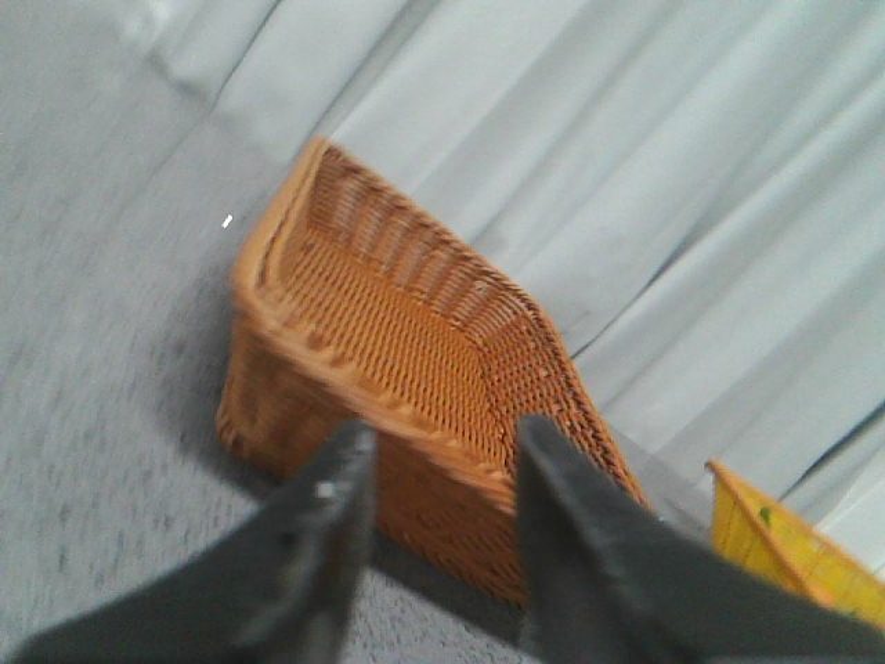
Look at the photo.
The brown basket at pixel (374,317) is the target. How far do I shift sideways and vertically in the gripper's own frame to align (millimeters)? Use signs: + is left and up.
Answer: [42, -99]
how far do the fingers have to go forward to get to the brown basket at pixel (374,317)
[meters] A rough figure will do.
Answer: 0.33
